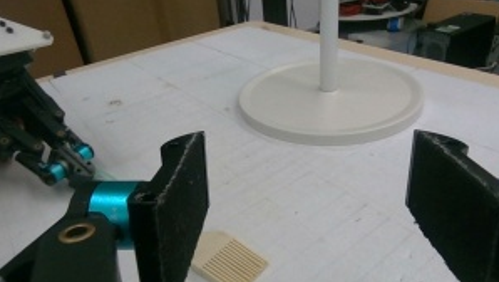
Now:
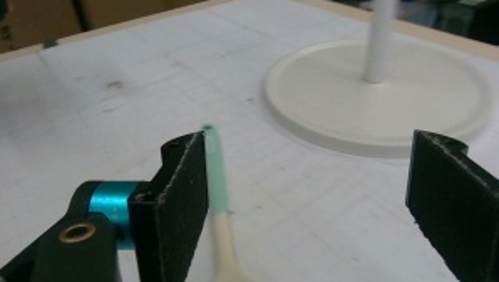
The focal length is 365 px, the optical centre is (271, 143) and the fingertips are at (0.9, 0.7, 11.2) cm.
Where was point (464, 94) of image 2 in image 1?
[398, 97]
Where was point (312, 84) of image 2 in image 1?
[277, 95]
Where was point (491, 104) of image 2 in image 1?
[420, 103]
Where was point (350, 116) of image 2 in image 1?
[305, 116]
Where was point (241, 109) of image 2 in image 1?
[219, 116]
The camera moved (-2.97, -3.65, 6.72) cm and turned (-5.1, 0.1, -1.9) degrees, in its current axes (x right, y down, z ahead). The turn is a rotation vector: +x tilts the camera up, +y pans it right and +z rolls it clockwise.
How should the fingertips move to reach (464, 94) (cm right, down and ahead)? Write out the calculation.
Match in image 1: (398, 97)
Lens distortion: small
Without the rotation = (398, 97) rotated by (5.1, -0.1, 1.9) degrees = (401, 68)
Parallax in x = 401 - 464 = -63 px
Pixels from centre = 401 - 271 = 130 px
Depth = (focal length * move right - pixels from centre * move ahead) / parallax = (365 * (-2.97) - 130 * 6.72) / (-63) = (-1084.05 - 873.6) / (-63) = -1957.65 / (-63) = 31.1 cm
Right of the camera = (x - centre x) * depth / focal length = (464 - 271) * 31.1 / 365 = 16.4 cm
Down from the camera = (y - centre y) * depth / focal length = (94 - 143) * 31.1 / 365 = -4.2 cm
From the fingertips = (right, down, depth) - fingertips = (16.4, -4.2, 31.1) - (0.9, 0.7, 11.2) = (15.5, -4.9, 19.9) cm
Is that point where the fingertips would close? no
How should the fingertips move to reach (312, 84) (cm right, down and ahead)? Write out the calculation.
Match in image 1: (277, 95)
Lens distortion: small
Without the rotation = (277, 95) rotated by (5.1, -0.1, 1.9) degrees = (279, 62)
Parallax in x = 279 - 312 = -33 px
Pixels from centre = 279 - 271 = 8 px
Depth = (focal length * move right - pixels from centre * move ahead) / parallax = (365 * (-2.97) - 8 * 6.72) / (-33) = (-1084.05 - 53.76) / (-33) = -1137.81 / (-33) = 34.5 cm
Right of the camera = (x - centre x) * depth / focal length = (312 - 271) * 34.5 / 365 = 3.9 cm
Down from the camera = (y - centre y) * depth / focal length = (84 - 143) * 34.5 / 365 = -5.6 cm
From the fingertips = (right, down, depth) - fingertips = (3.9, -5.6, 34.5) - (0.9, 0.7, 11.2) = (3.0, -6.3, 23.3) cm
Is that point where the fingertips would close? no
